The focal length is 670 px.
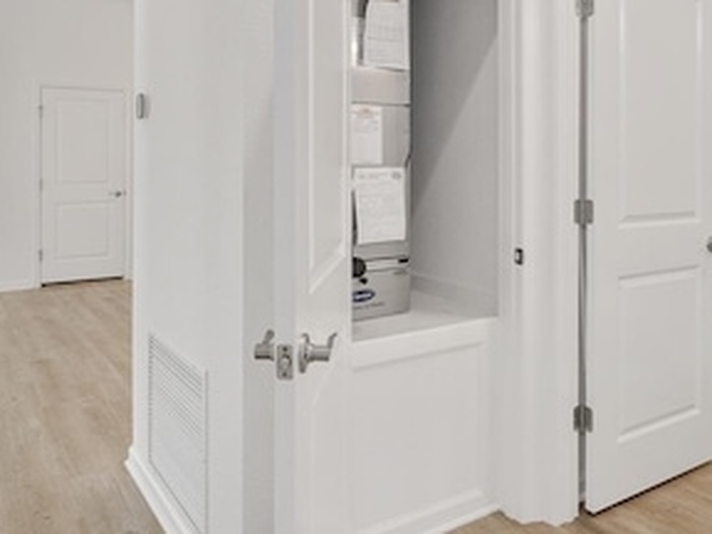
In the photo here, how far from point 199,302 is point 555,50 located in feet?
4.61

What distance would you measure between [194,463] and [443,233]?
121 centimetres

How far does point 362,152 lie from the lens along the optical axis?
2057 mm

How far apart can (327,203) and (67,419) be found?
2497 mm

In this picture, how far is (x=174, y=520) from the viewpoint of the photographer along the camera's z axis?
2338 millimetres

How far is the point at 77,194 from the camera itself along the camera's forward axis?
6996 millimetres

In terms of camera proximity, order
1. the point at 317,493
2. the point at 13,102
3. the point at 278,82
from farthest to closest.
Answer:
1. the point at 13,102
2. the point at 317,493
3. the point at 278,82

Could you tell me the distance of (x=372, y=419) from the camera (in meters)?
2.12

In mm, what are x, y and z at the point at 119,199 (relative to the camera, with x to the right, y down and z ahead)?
(-2534, -777, 7276)

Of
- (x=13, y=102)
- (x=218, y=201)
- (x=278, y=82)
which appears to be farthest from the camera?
(x=13, y=102)

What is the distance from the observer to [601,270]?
2.34 meters

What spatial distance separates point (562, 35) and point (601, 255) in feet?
2.54

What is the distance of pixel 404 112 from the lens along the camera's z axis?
220 centimetres

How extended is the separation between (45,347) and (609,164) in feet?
12.8

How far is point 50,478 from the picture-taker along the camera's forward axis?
2803 mm

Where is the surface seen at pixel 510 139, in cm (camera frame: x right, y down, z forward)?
(53, -44, 221)

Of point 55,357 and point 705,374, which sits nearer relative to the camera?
point 705,374

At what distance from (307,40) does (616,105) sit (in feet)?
4.98

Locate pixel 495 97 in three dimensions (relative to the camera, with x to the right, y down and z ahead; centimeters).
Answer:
(50, -61, 229)

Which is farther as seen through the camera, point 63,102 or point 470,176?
point 63,102

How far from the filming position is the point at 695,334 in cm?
273

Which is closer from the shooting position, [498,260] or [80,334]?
[498,260]

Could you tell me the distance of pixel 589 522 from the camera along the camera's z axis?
2.41 metres
